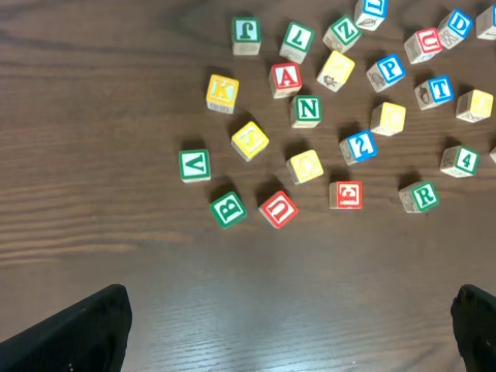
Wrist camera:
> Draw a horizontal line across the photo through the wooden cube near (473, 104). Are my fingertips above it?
No.
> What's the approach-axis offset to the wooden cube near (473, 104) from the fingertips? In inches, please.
13.9 in.
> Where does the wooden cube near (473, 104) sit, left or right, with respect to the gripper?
Right.
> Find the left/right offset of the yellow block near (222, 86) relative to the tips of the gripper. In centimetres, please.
Left: 7.1 cm.
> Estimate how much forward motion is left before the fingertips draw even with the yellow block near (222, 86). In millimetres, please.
300 mm.
